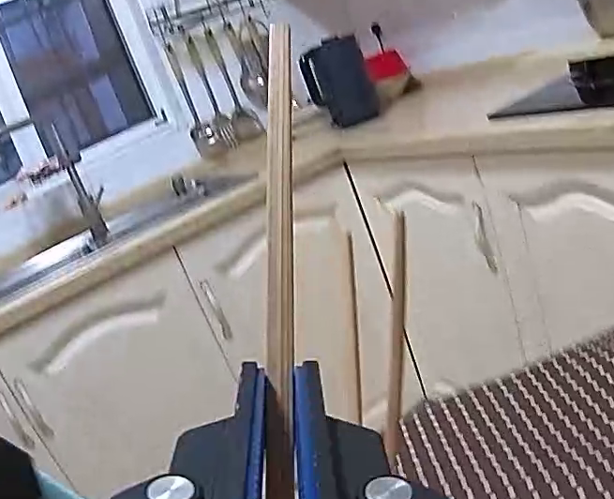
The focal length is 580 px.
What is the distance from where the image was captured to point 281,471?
0.107 metres

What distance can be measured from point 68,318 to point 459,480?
879 mm

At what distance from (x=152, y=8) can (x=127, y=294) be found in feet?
3.200

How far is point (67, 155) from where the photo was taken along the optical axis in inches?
54.25

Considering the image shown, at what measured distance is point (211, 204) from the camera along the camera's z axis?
1.184m

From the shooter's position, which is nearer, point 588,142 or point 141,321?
point 588,142

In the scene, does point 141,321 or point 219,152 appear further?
point 219,152

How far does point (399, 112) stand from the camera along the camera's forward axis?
4.681 ft

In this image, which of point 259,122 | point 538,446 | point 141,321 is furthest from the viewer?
point 259,122

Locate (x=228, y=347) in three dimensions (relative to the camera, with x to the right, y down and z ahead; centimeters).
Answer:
(-16.5, 20.6, 119.9)

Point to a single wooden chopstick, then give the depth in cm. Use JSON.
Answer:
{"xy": [278, 219], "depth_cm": 14.4}

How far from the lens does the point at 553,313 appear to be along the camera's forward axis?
941mm

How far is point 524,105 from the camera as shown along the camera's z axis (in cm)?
95.0

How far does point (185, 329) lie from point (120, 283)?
164mm

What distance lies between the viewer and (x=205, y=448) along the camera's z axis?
8.9 cm

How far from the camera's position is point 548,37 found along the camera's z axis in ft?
4.292

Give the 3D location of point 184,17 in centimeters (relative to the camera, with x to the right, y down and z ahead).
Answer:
(-37.1, -71.1, 164.4)

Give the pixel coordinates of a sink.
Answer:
[89, 248]

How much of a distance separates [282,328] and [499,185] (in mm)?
872
